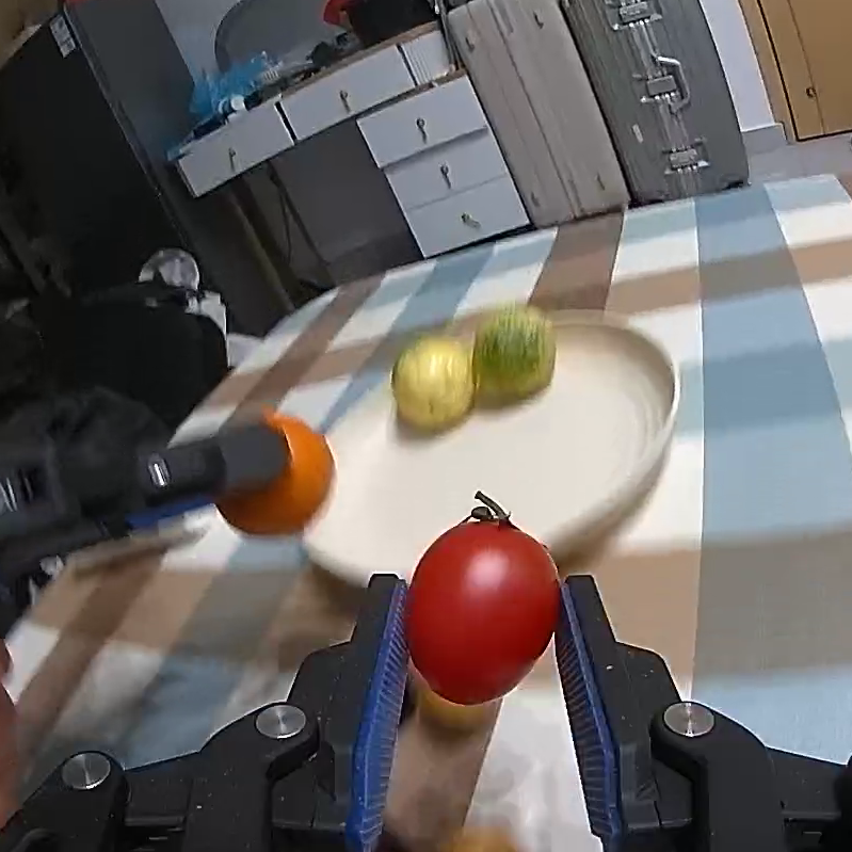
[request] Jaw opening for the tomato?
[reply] 33 mm
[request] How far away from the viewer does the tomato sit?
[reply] 112 mm
